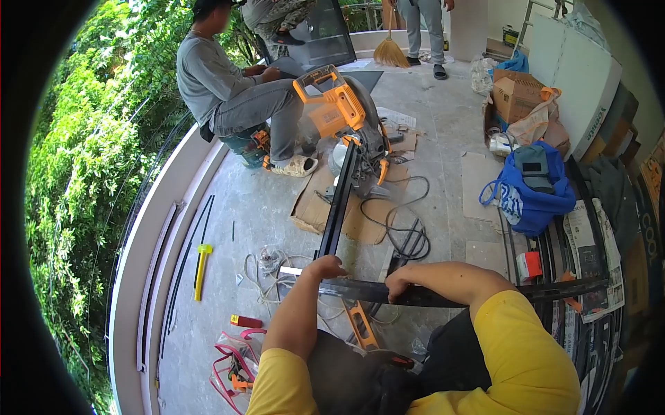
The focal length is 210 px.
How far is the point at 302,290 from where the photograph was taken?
41.6 centimetres

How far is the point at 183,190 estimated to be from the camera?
1112mm

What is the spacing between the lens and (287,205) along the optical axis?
38.93 inches

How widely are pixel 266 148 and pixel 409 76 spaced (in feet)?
4.217

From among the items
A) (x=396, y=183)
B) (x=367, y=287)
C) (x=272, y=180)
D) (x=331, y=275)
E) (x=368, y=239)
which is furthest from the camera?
(x=272, y=180)

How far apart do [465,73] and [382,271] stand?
1.805 meters

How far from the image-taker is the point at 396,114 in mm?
1189

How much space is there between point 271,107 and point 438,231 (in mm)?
829

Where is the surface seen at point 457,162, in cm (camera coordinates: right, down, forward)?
(51.7, -23.5, 92.2)

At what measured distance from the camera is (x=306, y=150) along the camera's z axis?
3.781 ft

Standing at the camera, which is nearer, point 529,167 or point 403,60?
point 529,167

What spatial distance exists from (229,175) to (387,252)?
1091 mm

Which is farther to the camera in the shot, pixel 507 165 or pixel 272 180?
pixel 272 180

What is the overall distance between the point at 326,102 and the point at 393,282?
574 millimetres

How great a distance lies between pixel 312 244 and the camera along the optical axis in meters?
0.858

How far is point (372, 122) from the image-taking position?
27.68 inches

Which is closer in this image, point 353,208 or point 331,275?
point 331,275

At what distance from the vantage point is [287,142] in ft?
3.063

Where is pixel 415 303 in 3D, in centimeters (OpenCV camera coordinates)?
(19.1, 27.1, 56.4)

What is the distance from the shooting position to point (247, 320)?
590 millimetres

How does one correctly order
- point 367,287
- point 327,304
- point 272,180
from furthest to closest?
point 272,180 > point 327,304 > point 367,287

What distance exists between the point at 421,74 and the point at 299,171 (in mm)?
1348

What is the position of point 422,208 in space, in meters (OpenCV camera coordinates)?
(0.293, -0.009, 0.839)
